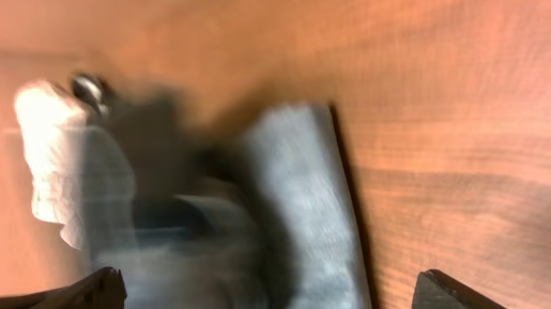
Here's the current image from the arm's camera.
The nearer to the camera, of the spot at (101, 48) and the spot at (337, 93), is the spot at (337, 93).
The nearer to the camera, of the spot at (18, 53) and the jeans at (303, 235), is the jeans at (303, 235).
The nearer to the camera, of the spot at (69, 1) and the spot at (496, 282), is the spot at (496, 282).
